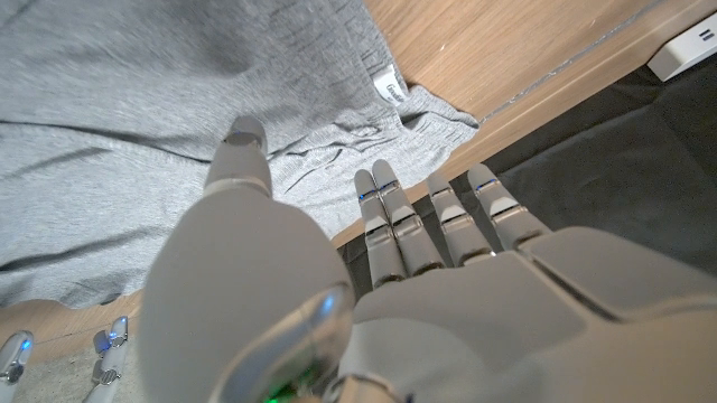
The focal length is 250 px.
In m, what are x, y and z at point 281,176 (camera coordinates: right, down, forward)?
(-0.086, -0.038, 0.276)

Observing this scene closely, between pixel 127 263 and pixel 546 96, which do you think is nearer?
pixel 127 263

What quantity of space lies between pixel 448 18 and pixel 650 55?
0.541 metres

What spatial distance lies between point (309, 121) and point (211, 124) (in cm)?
7.4

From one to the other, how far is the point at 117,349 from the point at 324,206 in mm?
294

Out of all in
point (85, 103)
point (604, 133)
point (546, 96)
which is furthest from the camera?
point (604, 133)

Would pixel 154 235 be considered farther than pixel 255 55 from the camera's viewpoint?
Yes

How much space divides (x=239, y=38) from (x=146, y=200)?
0.165 meters

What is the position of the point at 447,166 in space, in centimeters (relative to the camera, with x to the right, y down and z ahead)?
(19.1, -9.4, 53.6)

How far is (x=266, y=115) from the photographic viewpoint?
0.191 m

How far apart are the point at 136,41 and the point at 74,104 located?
0.168 ft

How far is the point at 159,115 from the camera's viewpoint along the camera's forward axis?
160 mm

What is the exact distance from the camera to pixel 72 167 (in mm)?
162

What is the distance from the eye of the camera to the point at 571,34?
287mm

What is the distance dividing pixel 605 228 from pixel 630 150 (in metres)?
0.148

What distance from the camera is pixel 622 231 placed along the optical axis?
0.494 meters

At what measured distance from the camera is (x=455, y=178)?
664 millimetres

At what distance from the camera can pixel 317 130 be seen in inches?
8.87

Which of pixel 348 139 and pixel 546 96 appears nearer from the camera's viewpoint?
pixel 348 139

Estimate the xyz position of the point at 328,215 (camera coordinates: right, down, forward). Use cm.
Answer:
(-5.5, 0.3, 45.2)

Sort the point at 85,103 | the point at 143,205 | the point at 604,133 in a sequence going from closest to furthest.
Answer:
the point at 85,103 < the point at 143,205 < the point at 604,133

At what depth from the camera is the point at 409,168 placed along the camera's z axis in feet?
1.231

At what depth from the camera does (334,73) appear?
0.600ft
